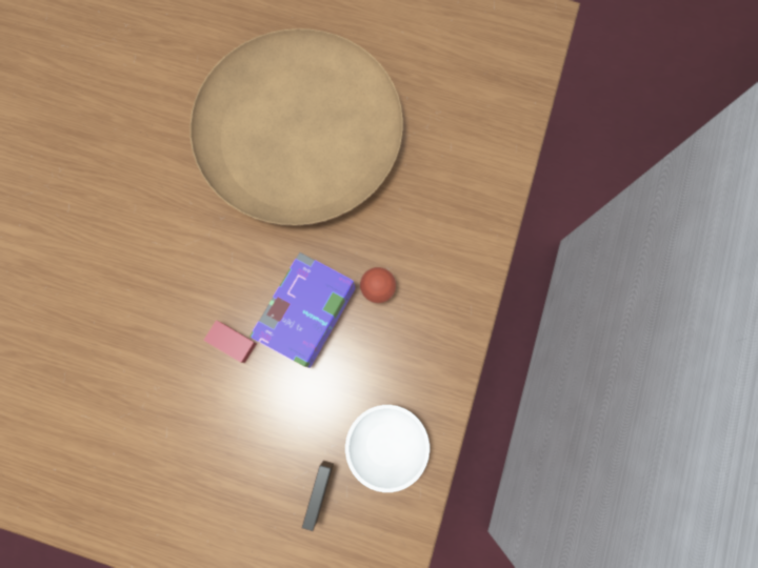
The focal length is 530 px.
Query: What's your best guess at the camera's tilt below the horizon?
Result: 79 deg.
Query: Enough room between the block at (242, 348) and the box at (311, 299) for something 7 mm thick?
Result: No.
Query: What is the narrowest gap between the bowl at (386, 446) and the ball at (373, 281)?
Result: 118 mm.
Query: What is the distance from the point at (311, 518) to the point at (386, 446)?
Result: 112 mm.
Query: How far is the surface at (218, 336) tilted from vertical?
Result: 90 deg.
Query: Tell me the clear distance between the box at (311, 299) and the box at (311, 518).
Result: 105 mm.
